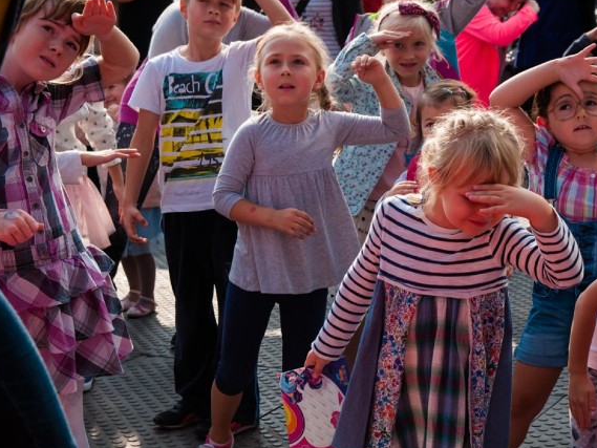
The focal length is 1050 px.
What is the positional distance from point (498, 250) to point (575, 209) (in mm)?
642

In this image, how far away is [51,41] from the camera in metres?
2.88

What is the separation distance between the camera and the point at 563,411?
3988 mm

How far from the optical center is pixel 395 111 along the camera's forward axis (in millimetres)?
3435

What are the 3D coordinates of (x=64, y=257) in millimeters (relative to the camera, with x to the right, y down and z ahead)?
(-653, 94, 2957)

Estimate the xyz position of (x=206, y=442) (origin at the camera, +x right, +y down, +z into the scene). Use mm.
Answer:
(-332, 786, 3777)

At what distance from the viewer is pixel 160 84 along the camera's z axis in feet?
13.1

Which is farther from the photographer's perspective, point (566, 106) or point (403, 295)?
point (566, 106)

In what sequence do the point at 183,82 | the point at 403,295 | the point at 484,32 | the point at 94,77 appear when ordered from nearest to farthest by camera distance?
the point at 403,295 < the point at 94,77 < the point at 183,82 < the point at 484,32

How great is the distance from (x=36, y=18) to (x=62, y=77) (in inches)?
10.1

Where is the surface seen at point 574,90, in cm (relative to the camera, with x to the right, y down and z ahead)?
(84, -41, 315)

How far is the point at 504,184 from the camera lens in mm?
2552

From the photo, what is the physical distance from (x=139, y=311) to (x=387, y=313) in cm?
296

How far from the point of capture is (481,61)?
6220 mm

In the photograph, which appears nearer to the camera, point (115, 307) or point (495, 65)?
point (115, 307)

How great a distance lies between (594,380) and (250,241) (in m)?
1.23

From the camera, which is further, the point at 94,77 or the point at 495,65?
the point at 495,65

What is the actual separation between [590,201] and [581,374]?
0.65m

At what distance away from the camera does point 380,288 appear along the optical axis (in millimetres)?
2700

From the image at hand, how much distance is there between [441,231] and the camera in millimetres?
2614

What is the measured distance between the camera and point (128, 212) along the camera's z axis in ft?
13.1

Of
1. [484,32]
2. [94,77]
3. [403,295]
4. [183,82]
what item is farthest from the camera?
[484,32]

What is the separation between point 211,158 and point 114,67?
900mm
